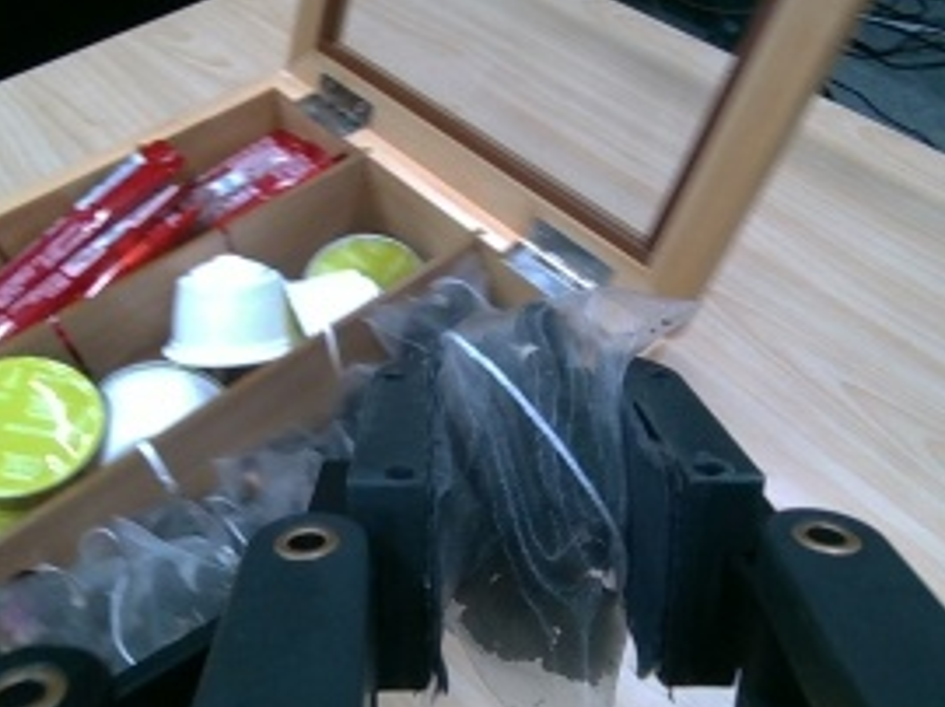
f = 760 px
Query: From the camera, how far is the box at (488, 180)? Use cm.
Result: That's 29.0 cm.
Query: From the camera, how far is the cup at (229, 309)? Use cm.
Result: That's 27.1 cm.
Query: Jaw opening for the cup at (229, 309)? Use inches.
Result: I'd put it at 1.6 in.
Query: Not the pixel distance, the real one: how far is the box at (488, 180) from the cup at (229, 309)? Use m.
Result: Roughly 0.107 m.
